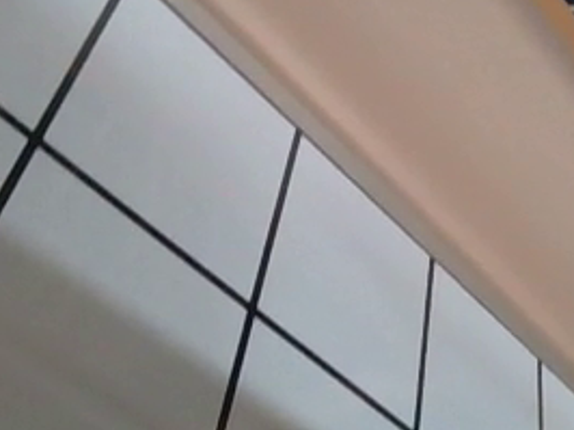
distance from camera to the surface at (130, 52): 12.5 inches.
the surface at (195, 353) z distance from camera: 11.3 inches.
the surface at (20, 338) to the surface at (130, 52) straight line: 4.9 inches.
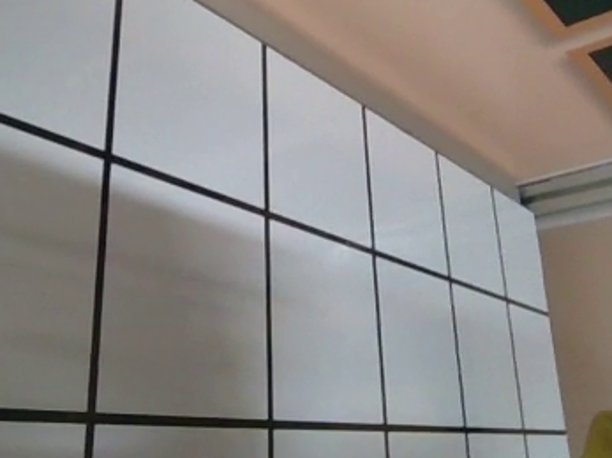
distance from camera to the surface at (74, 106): 10.3 inches.
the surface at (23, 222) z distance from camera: 9.3 inches.
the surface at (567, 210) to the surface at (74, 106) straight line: 22.4 inches.
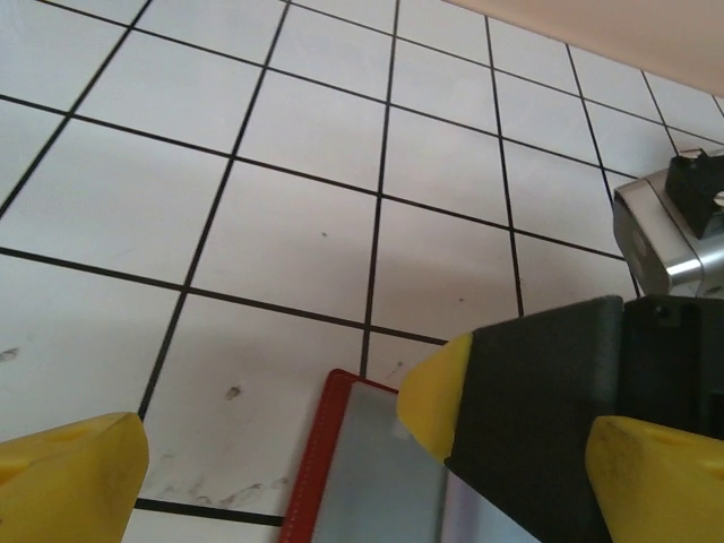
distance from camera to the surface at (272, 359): 9.0 inches.
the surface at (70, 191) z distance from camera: 9.7 inches.
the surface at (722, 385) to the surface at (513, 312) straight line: 7.5 inches.
